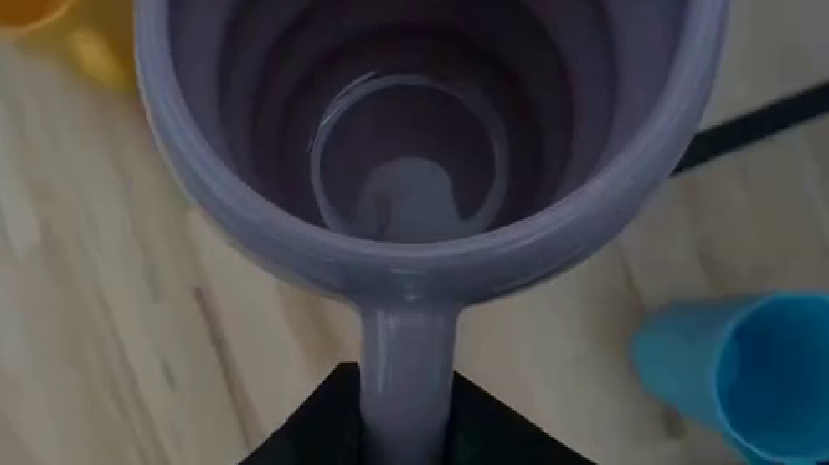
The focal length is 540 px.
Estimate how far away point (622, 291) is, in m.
0.37
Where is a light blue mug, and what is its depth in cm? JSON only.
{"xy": [761, 362], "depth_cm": 34.1}
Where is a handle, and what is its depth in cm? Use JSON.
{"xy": [407, 332], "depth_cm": 8.3}
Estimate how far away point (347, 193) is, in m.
0.15
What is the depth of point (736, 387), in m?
0.35
